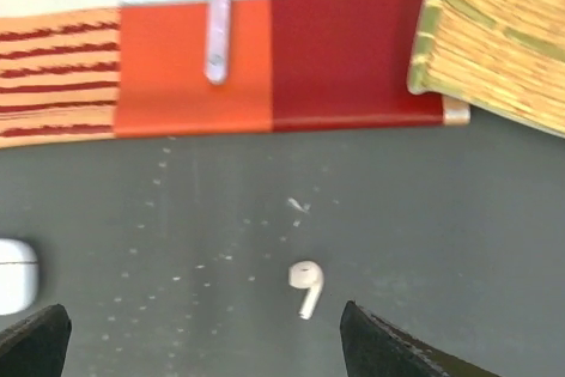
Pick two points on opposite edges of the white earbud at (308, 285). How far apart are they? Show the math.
Real size ~ 2.6 cm
Opposite edges: (301, 263), (315, 306)
Size in the image = sqrt((315 - 301)**2 + (306 - 263)**2) = 45 px
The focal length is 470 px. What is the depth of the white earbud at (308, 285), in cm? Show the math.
Distance from the camera = focal length * real size / size in the image = 470 * 2.6 / 45 = 27.2 cm
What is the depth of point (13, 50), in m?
0.293
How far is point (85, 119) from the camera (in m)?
0.278
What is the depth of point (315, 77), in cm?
26.6
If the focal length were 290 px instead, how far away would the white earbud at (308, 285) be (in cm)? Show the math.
Distance from the camera = focal length * real size / size in the image = 290 * 2.6 / 45 = 16.8 cm
